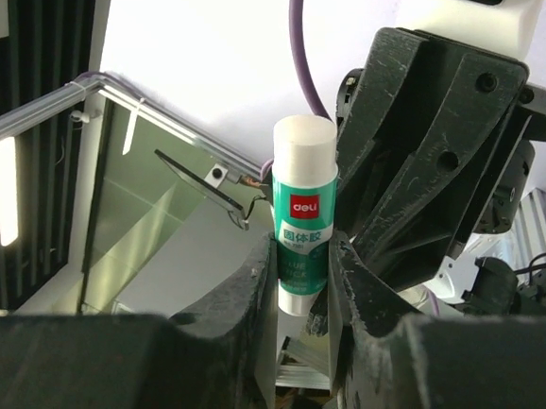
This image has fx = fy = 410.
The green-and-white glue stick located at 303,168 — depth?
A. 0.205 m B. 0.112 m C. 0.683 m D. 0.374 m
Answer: B
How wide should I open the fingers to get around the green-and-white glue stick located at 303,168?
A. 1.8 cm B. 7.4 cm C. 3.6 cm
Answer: A
